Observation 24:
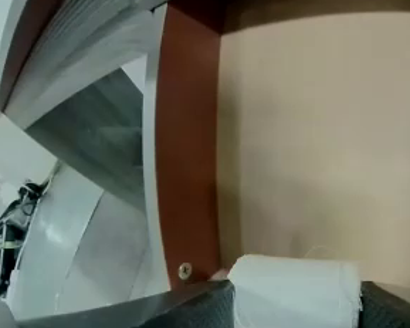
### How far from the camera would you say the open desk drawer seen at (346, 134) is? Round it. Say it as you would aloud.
ten centimetres

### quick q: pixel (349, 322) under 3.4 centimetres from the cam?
no

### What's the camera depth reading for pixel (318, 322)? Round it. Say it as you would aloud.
seven centimetres

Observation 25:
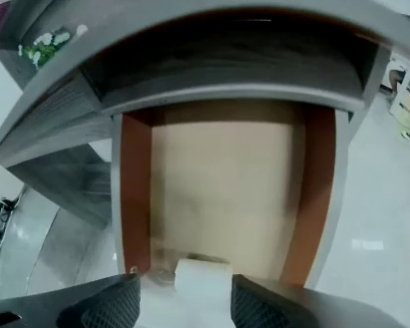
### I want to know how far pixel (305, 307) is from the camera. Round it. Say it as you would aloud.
four centimetres

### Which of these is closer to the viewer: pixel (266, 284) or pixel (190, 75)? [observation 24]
pixel (266, 284)

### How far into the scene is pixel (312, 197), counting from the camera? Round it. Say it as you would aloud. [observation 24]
twelve centimetres

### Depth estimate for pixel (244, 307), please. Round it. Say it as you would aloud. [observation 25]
six centimetres

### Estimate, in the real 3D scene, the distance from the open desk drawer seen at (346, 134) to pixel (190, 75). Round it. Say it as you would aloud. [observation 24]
ten centimetres

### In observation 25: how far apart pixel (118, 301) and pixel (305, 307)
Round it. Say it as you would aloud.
nine centimetres

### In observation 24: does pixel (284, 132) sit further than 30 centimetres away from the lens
no

